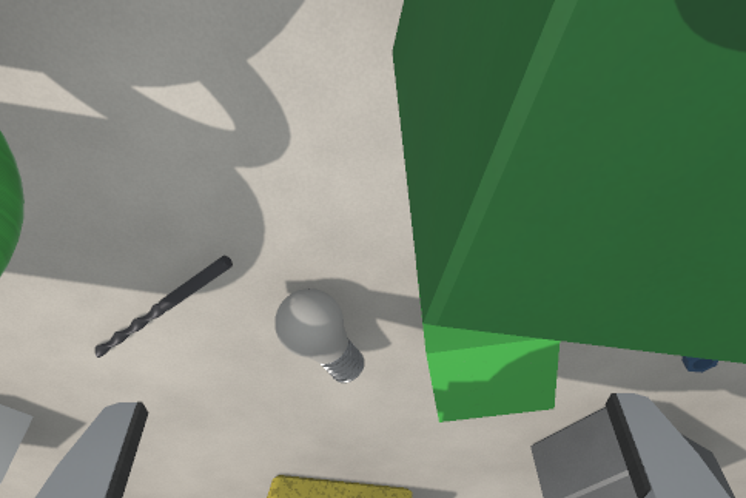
Prompt: Distance the end effector must still advance to draw even with the bulb (centimetres)? Round it.
Response: Roughly 3 centimetres

Prompt: Distance the end effector must still advance to draw even with the drill bit (centimetres)? Round it.
Response: Roughly 4 centimetres

Prompt: Distance the end effector must still advance to draw even with the nut (centimetres)? Round it.
Response: Roughly 4 centimetres

Prompt: Distance the end effector must still advance to draw even with the block at pixel x=598, y=478 (centimetres)? Round it.
Response: Roughly 2 centimetres

